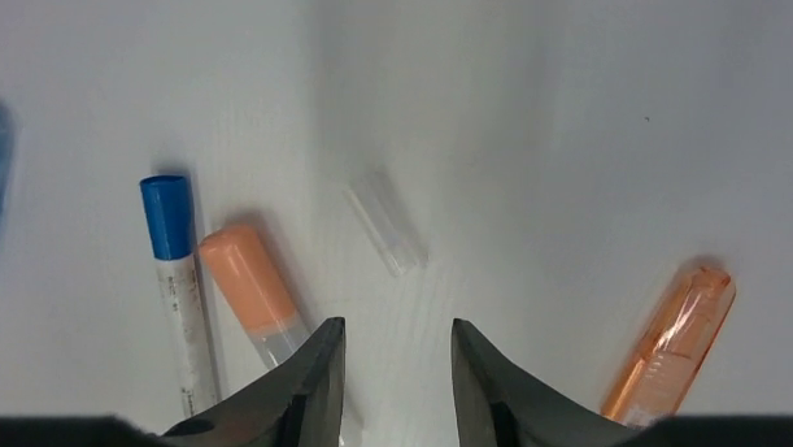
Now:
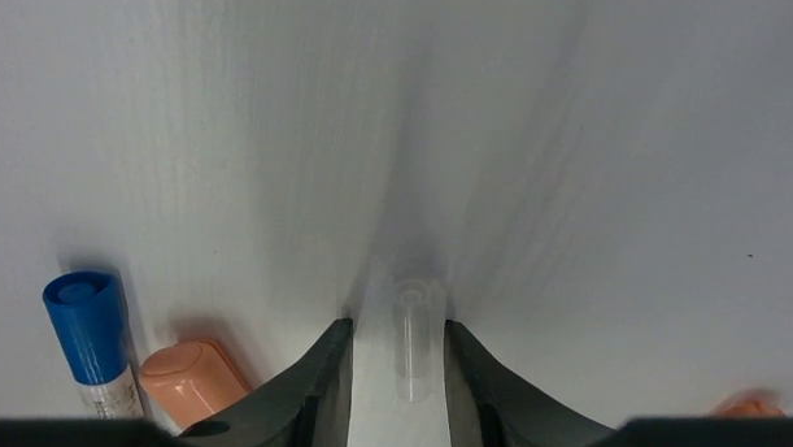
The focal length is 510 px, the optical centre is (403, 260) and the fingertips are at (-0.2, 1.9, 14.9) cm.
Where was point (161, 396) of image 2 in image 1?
[213, 264]
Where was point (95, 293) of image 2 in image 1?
[173, 183]
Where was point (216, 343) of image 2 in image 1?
[254, 228]
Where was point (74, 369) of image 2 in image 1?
[154, 246]
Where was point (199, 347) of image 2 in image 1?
[241, 224]
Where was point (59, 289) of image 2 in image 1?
[149, 182]
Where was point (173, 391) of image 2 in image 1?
[222, 256]
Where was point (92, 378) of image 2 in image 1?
[167, 254]
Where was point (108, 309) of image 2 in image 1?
[180, 200]
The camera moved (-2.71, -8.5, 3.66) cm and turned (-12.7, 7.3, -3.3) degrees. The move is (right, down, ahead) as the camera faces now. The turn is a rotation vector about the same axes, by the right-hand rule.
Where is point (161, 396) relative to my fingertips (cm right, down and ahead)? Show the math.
In image 1: (213, 264)
Lens distortion: small
Without the rotation = (213, 264) rotated by (12.7, -7.3, 3.3) degrees = (132, 132)
Parallax in y = 132 − 396 = -264 px
Pixels from centre = 132 − 260 = -128 px
Depth = (focal length × move down − pixels from centre × move ahead) / parallax = (510 × (-8.5) − (-128) × 3.66) / (-264) = (-4335 − (-468.48)) / (-264) = -3866.52 / (-264) = 14.6 cm
Right of the camera = (x − centre x) × depth / focal length = (161 − 403) × 14.6 / 510 = -6.9 cm
Down from the camera = (y − centre y) × depth / focal length = (396 − 260) × 14.6 / 510 = 3.9 cm
Offset = (right, down, depth) − fingertips = (-6.9, 3.9, 14.6) − (-0.2, 1.9, 14.9) = (-6.7, 2.0, -0.3) cm
Would the fingertips close on that exact spot? no
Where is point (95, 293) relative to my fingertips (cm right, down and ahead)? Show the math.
In image 1: (173, 183)
Lens distortion: small
Without the rotation = (173, 183) rotated by (12.7, -7.3, 3.3) degrees = (79, 33)
Parallax in y = 33 − 293 = -260 px
Pixels from centre = 33 − 260 = -227 px
Depth = (focal length × move down − pixels from centre × move ahead) / parallax = (510 × (-8.5) − (-227) × 3.66) / (-260) = (-4335 − (-830.82)) / (-260) = -3504.18 / (-260) = 13.5 cm
Right of the camera = (x − centre x) × depth / focal length = (95 − 403) × 13.5 / 510 = -8.2 cm
Down from the camera = (y − centre y) × depth / focal length = (293 − 260) × 13.5 / 510 = 0.9 cm
Offset = (right, down, depth) − fingertips = (-8.2, 0.9, 13.5) − (-0.2, 1.9, 14.9) = (-8.0, -1.0, -1.4) cm
Would the fingertips close on that exact spot? no
